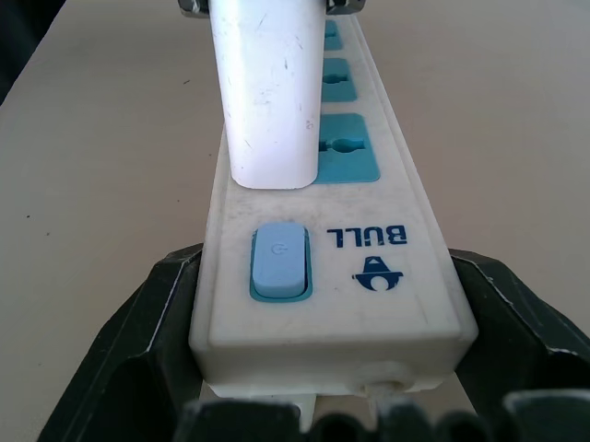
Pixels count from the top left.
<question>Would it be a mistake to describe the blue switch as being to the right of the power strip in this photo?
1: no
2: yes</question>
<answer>2</answer>
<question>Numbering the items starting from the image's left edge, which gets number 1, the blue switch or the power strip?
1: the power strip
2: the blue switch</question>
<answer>2</answer>
